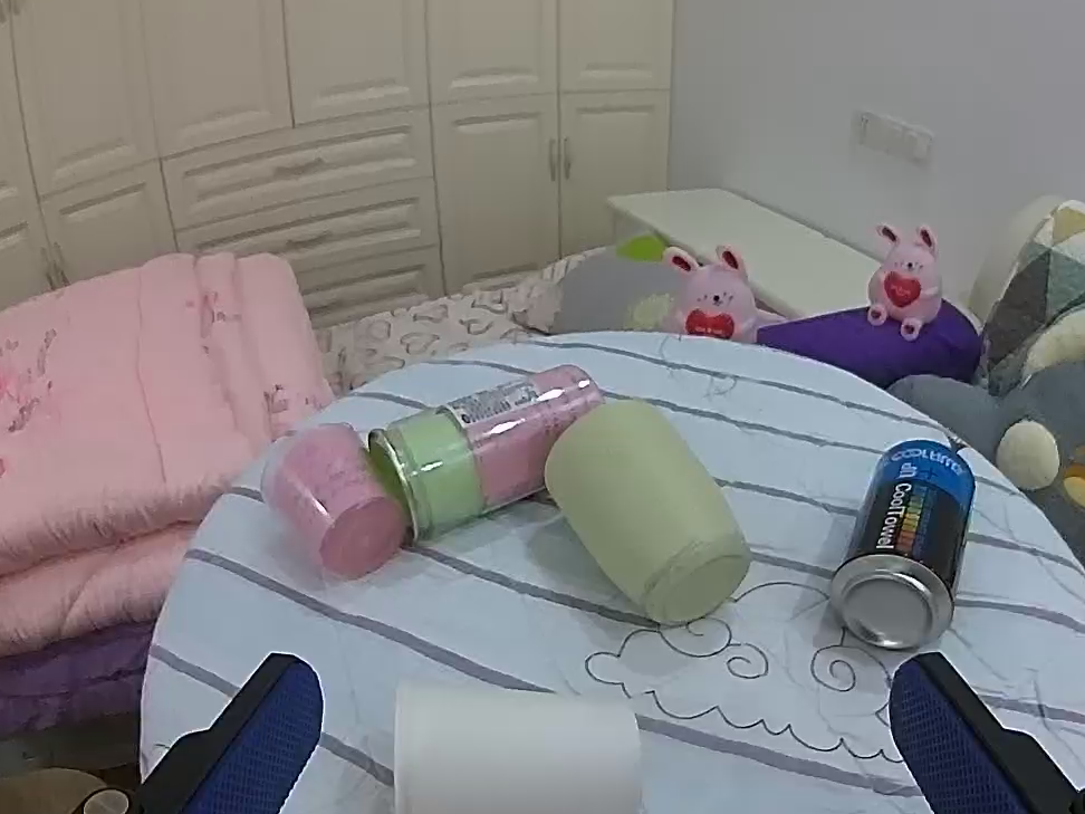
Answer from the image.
(1) Give me the longest visible dimension of the green cup at x=625, y=479.
Solution: about 11.9 cm
(2) How far off is the white paper cup at x=489, y=767 from the pink quilt at x=36, y=479?
Solution: about 81.1 cm
(3) What is the distance between the camera and the green cup at x=625, y=479?
Solution: about 33.7 cm
(4) Quick check: width of the green cup at x=625, y=479?
Solution: about 7.1 cm
(5) Figure out whether the blue can or the pink quilt is nearer the camera.
Solution: the blue can
